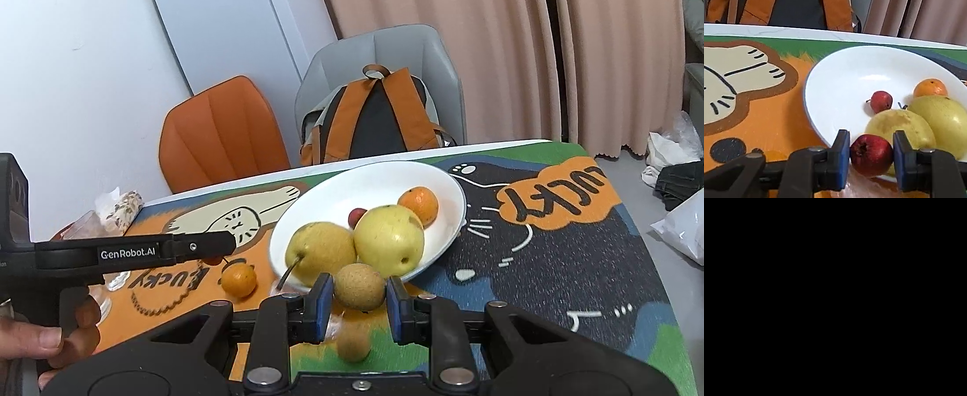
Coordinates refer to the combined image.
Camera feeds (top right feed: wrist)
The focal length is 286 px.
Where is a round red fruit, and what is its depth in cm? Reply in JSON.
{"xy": [871, 154], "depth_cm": 12.1}
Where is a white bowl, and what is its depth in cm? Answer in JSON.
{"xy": [836, 82], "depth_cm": 33.4}
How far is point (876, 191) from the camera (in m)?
0.234
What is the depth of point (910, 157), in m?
0.108
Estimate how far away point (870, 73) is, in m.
0.369
